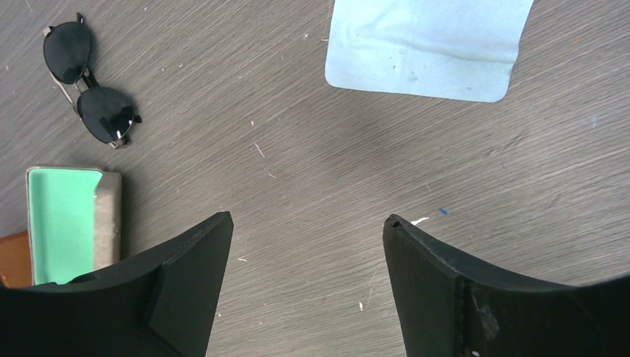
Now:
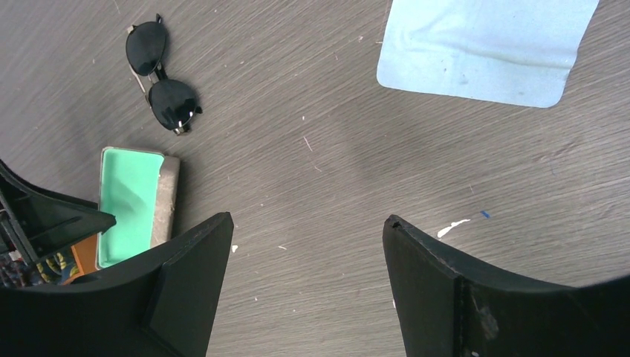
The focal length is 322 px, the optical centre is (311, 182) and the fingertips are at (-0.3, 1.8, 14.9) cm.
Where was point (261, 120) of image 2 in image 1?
[208, 127]
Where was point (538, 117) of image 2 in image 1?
[487, 111]
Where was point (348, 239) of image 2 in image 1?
[309, 246]
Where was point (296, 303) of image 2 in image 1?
[261, 315]
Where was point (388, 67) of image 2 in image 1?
[336, 65]
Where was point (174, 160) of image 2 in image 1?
[115, 175]
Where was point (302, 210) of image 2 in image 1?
[260, 220]
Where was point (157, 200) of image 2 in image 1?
[95, 223]
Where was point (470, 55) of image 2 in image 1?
[417, 51]
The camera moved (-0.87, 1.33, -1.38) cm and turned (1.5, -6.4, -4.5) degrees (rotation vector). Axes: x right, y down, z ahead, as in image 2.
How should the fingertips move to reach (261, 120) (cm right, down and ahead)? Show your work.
Match in image 1: (208, 127)
Lens distortion: small
Corrected for the turn = (208, 127) rotated by (-1.5, 6.4, 4.5) degrees = (251, 131)
Parallax in y = 131 - 120 = 11 px
Pixels from centre = 131 - 182 = -51 px
Depth = (focal length · move down - pixels from centre · move ahead) / parallax = (322 · 1.33 - (-51) · (-1.38)) / 11 = (428.26 - 70.38) / 11 = 357.88 / 11 = 32.5 cm
Right of the camera = (x - centre x) · depth / focal length = (261 - 311) · 32.5 / 322 = -5.0 cm
Down from the camera = (y - centre y) · depth / focal length = (120 - 182) · 32.5 / 322 = -6.3 cm
From the fingertips = (right, down, depth) - fingertips = (-5.0, -6.3, 32.5) - (-0.3, 1.8, 14.9) = (-4.7, -8.1, 17.6) cm
Between the fingers? no
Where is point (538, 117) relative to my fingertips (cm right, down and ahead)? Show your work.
Match in image 1: (487, 111)
Lens distortion: small, but the point shifts too little to triangulate reliably
Estimated depth ≈ 23.0 cm
Right of the camera ≈ 16.5 cm
Down from the camera ≈ -4.7 cm
From the fingertips = (right, down, depth) - fingertips = (16.5, -4.7, 23.0) - (-0.3, 1.8, 14.9) = (16.8, -6.5, 8.1) cm
Between the fingers? no
